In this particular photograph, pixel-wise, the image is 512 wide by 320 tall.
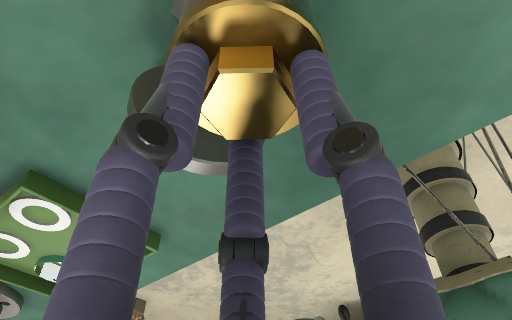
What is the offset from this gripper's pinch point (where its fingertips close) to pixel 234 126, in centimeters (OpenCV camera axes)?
(-0.5, 0.5, 0.5)

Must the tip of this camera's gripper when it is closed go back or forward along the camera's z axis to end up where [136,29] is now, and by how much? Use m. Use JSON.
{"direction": "forward", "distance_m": 0.109}

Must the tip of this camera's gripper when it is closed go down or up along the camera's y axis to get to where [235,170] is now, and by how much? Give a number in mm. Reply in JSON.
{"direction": "down", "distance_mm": 21}

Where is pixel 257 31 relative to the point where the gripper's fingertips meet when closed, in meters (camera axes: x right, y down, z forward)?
(0.003, -0.027, -0.005)

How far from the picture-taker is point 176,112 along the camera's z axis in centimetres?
9.7

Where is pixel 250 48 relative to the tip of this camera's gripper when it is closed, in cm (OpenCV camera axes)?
(0.1, -2.1, -0.3)

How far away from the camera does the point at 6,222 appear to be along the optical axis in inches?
15.30

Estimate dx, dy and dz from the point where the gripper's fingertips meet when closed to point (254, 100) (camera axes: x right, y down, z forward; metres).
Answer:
(0.002, -0.003, -0.003)

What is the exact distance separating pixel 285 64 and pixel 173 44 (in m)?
0.040

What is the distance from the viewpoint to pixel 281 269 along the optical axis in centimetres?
218.3

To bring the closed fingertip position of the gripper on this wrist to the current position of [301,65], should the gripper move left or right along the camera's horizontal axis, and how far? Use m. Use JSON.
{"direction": "right", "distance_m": 0.018}

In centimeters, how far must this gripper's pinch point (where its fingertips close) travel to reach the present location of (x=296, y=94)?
2.1

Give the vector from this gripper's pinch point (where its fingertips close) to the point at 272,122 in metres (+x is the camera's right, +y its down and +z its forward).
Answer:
(0.009, 0.003, 0.004)

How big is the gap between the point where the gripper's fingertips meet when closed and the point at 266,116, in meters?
0.007

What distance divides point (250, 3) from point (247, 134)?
45mm

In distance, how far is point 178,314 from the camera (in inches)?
105.18

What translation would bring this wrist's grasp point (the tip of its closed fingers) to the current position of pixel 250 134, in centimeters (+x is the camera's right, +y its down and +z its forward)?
(0.1, 0.8, 0.8)

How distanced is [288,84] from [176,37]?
0.137ft

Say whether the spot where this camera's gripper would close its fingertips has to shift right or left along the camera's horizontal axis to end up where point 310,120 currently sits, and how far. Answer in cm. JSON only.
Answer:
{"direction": "right", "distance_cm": 1.8}

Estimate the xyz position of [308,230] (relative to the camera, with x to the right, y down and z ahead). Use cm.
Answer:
(26.9, 36.1, 187.8)
